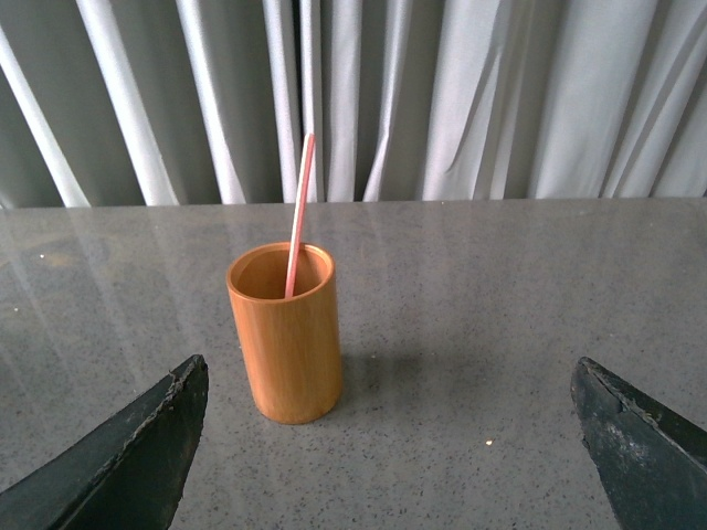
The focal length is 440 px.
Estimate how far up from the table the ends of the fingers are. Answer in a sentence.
To bring its tips level with the table, the hand must descend 23.5 centimetres.
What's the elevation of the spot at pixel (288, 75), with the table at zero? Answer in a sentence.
Relative to the table, the height of the spot at pixel (288, 75) is 19.6 centimetres.
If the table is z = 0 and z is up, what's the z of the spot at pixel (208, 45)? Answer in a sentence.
The spot at pixel (208, 45) is 23.7 centimetres above the table.
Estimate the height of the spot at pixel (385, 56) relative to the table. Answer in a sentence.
Measured up from the table, the spot at pixel (385, 56) is at 21.8 centimetres.
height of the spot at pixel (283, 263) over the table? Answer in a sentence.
The spot at pixel (283, 263) is 11.2 centimetres above the table.
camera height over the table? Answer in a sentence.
The lens's height over the table is 30.9 centimetres.
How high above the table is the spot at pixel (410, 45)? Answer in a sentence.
Measured up from the table, the spot at pixel (410, 45) is at 23.0 centimetres.
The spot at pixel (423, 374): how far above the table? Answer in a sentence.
Relative to the table, the height of the spot at pixel (423, 374) is 0.0 centimetres.
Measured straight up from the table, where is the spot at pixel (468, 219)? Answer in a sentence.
Measured up from the table, the spot at pixel (468, 219) is at 0.0 centimetres.
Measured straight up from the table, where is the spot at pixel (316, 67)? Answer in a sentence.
The spot at pixel (316, 67) is 20.7 centimetres above the table.
